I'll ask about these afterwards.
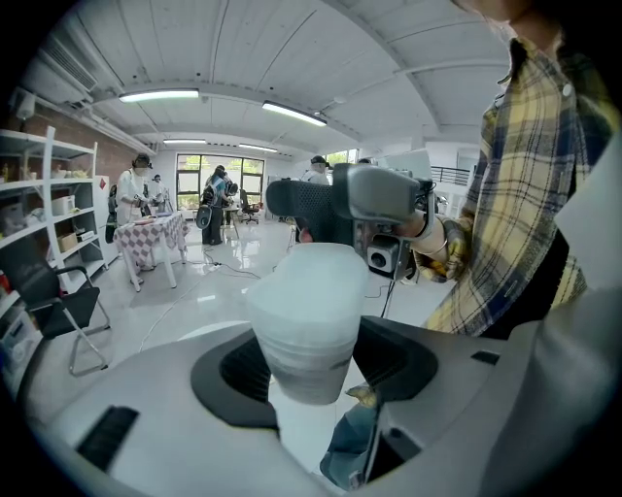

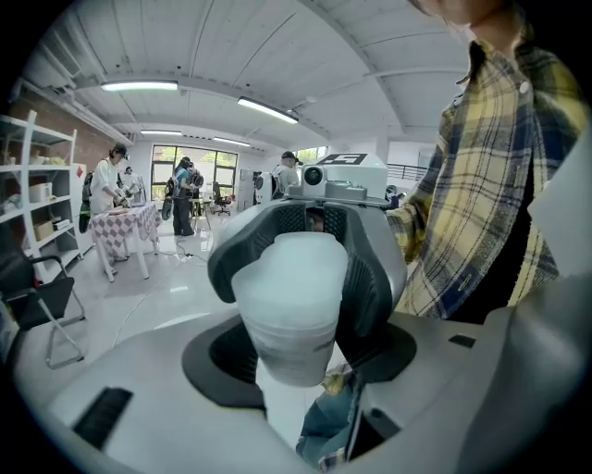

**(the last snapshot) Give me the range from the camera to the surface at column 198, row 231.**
around 2.82 metres

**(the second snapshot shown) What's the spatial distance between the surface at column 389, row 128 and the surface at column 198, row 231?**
around 4.75 metres

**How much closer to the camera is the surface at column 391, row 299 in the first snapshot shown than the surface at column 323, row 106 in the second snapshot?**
0.35 metres

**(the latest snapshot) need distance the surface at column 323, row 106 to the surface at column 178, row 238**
around 3.86 metres

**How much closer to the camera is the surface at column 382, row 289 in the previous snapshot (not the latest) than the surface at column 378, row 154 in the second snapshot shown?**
0.49 metres

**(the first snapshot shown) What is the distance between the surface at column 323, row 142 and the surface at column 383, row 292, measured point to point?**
around 4.50 metres

